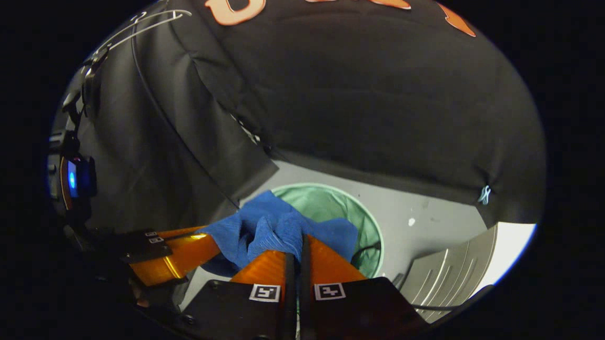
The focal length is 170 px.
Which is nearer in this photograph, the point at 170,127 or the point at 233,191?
the point at 170,127

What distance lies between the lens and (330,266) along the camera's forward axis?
91 mm

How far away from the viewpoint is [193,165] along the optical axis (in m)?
0.768

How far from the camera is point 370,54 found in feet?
1.340

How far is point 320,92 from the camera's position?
60.9cm

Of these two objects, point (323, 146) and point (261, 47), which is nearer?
point (261, 47)

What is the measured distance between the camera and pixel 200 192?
0.847 m

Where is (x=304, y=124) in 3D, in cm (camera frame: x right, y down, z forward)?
(1.3, -24.6, 78.2)

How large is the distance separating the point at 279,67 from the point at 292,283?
72.6 cm

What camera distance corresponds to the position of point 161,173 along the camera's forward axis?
0.671 metres

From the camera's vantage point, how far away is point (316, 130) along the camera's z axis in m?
0.789

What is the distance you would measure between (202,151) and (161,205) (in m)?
0.479

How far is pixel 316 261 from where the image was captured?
98 mm

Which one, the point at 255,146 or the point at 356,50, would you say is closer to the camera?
the point at 356,50

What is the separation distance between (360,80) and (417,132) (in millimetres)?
345

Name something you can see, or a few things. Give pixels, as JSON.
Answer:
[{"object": "green hamper", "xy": [324, 203]}]

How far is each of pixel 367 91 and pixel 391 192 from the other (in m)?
0.637

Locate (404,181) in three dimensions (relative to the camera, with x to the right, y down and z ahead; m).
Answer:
(0.582, 0.073, 0.835)
